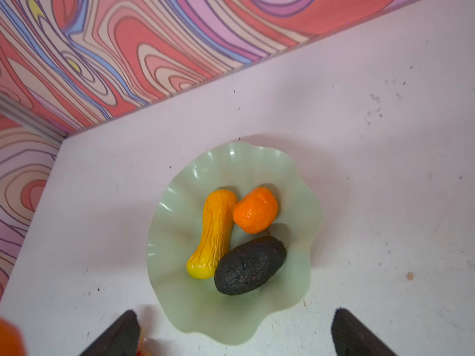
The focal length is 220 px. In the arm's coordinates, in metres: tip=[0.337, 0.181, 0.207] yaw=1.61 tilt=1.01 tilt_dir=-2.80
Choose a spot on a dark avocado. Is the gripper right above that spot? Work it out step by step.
Dark avocado: at (252, 263)
Going straight down, the gripper lands at: (304, 317)
Gap right in the picture ≈ -0.044 m
Gap up in the picture ≈ 0.053 m
Picture right, in the arm's axes = (cos(yaw), sin(yaw)) = (cos(1.61), sin(1.61)) = (-0.039, 0.999)
Picture up, in the arm's axes = (-sin(yaw), cos(yaw)) = (-0.999, -0.039)
Move = gap right × picture right + gap up × picture up = -0.044 × (-0.039, 0.999) + 0.053 × (-0.999, -0.039) = (-0.051, -0.046) m
Target = tip + move = (0.337, 0.181) + (-0.051, -0.046) = (0.286, 0.135) m
Distance to move = √((-0.051)² + (-0.046)²) = 0.069 m
Lined up (within 0.02 m)? 0.069 ≥ 0.02, so no
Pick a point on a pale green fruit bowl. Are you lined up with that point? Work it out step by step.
Pale green fruit bowl: at (239, 167)
Going straight down, the gripper lands at: (304, 317)
Gap right in the picture ≈ -0.059 m
Gap up in the picture ≈ 0.182 m
Picture right, in the arm's axes = (cos(yaw), sin(yaw)) = (cos(1.61), sin(1.61)) = (-0.039, 0.999)
Picture up, in the arm's axes = (-sin(yaw), cos(yaw)) = (-0.999, -0.039)
Move = gap right × picture right + gap up × picture up = -0.059 × (-0.039, 0.999) + 0.182 × (-0.999, -0.039) = (-0.180, -0.066) m
Target = tip + move = (0.337, 0.181) + (-0.180, -0.066) = (0.157, 0.115) m
Distance to move = √((-0.180)² + (-0.066)²) = 0.192 m
Lined up (within 0.02 m)? 0.192 ≥ 0.02, so no
